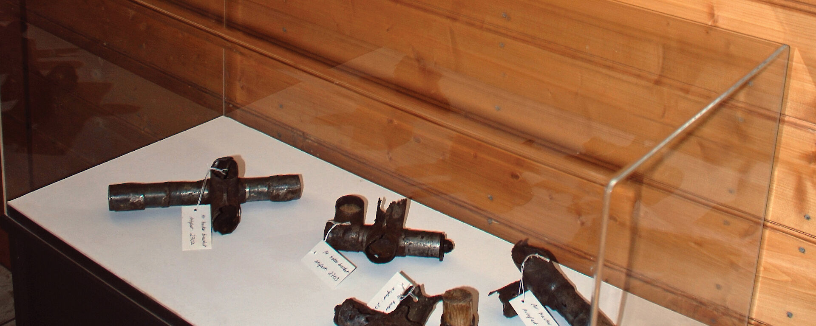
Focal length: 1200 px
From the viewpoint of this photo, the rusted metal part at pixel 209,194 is 48.2 inches away.
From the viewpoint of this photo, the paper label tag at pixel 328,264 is 46.0 inches away.
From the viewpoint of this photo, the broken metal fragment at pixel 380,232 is 46.0 inches away.
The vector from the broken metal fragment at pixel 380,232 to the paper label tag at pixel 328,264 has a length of 2.3 inches.
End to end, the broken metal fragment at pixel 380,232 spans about 4.9 inches.
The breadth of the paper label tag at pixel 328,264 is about 1.3 inches.
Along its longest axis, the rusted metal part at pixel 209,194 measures 7.8 inches.
